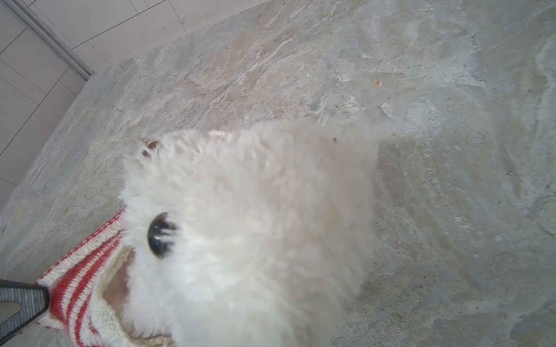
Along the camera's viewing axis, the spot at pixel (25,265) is 13.6 in out.
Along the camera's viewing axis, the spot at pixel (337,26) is 15.3 in out.
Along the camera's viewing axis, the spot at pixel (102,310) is 5.1 in out.
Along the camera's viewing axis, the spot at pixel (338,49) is 14.1 in out.
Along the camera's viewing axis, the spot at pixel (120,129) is 18.0 in out.
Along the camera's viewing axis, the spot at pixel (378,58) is 12.8 in out.
